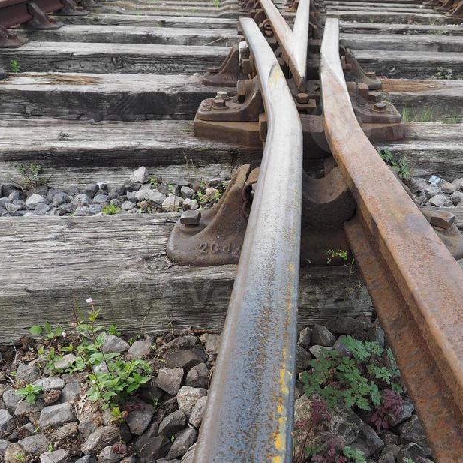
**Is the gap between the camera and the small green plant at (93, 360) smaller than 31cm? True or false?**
False

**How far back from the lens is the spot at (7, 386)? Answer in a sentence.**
From where the picture was taken, the spot at (7, 386) is about 76.3cm away.

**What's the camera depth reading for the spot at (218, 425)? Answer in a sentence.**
The photo places the spot at (218, 425) at a depth of 44.4cm.

